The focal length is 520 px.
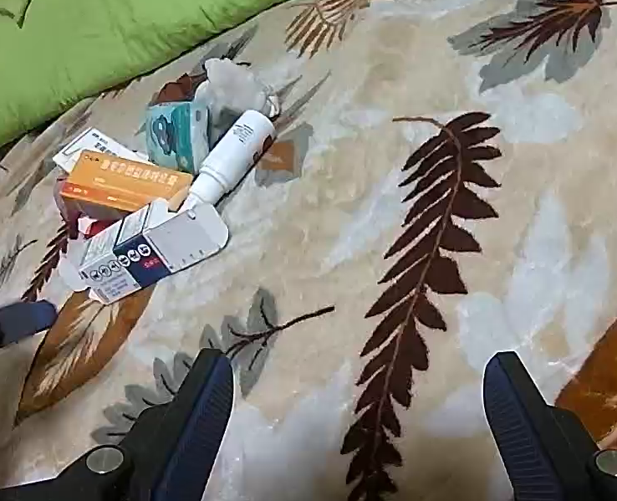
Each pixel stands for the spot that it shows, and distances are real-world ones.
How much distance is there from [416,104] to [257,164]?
125 mm

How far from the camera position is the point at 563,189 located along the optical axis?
0.706 ft

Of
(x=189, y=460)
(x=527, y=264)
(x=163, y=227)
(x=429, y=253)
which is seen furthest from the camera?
(x=163, y=227)

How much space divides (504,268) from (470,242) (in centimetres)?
2.4

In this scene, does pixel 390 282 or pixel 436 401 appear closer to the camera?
pixel 436 401

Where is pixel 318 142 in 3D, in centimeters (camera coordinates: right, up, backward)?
(0.6, 7.1, -33.3)

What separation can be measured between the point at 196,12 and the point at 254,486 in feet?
1.78

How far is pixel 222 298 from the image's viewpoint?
0.962 ft

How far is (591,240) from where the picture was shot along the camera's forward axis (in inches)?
7.64

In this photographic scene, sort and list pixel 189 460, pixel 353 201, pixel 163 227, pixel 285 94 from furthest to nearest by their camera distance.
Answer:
pixel 285 94
pixel 163 227
pixel 353 201
pixel 189 460

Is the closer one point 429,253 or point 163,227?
point 429,253

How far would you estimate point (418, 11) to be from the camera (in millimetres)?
380

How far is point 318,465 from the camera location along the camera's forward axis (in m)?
0.21

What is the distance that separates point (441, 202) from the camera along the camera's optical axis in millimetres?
251

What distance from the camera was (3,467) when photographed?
0.31 meters

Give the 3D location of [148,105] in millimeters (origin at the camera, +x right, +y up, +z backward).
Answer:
(-190, 166, -565)

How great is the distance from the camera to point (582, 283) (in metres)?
0.19

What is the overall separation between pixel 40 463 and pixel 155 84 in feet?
1.52

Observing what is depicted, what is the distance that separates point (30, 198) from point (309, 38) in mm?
367

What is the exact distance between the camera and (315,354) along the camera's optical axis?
23.8 centimetres

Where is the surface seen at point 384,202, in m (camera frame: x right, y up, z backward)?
(0.040, 0.025, -0.273)

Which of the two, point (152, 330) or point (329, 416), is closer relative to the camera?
point (329, 416)

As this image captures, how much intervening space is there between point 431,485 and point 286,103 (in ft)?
1.02
